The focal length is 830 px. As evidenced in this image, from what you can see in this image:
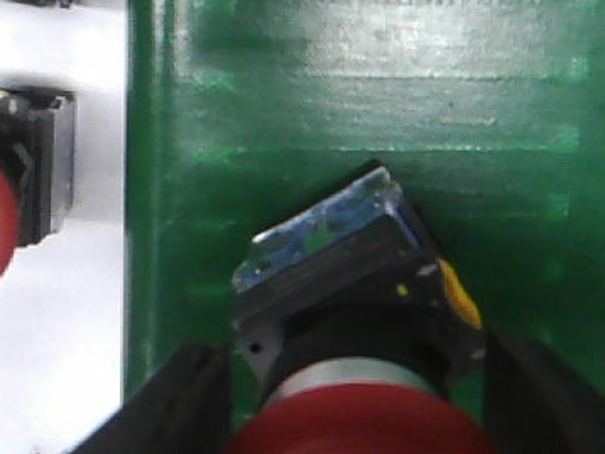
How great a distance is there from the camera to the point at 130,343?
0.187 meters

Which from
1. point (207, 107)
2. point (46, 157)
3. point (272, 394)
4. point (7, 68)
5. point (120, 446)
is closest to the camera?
point (120, 446)

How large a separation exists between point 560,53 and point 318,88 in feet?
0.165

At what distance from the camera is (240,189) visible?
6.84 inches

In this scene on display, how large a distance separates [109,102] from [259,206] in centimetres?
8.2

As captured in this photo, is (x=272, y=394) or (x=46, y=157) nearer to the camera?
(x=272, y=394)

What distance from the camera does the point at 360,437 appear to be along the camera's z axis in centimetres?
9.3

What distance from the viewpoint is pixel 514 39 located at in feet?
0.547

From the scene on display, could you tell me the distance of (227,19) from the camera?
0.539 ft

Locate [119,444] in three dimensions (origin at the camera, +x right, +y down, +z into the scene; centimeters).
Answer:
(-1.8, 2.2, 8.5)

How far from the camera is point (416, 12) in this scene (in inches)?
6.49

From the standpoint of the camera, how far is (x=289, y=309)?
0.432 feet

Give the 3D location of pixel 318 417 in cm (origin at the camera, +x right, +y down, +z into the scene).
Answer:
(0.2, 2.2, 9.5)

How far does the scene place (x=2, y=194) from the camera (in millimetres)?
168

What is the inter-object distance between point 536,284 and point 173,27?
94 mm

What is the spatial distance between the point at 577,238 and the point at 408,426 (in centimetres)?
9.9

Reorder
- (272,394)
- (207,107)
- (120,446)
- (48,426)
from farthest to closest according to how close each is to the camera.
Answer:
(48,426) > (207,107) > (272,394) > (120,446)

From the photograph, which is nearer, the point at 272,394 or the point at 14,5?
the point at 272,394

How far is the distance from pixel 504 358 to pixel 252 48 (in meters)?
0.087

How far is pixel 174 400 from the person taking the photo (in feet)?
0.307

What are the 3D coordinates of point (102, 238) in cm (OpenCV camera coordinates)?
(-5.8, 0.3, 24.7)
